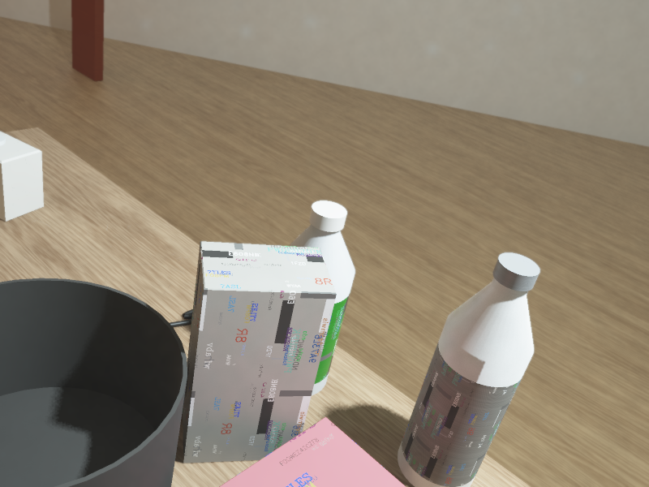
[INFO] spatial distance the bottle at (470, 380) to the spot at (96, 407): 0.3 meters
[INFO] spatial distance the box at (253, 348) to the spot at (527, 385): 1.4 meters
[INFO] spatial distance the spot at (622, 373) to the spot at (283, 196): 1.3 meters
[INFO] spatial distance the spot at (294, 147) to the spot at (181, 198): 0.7 meters
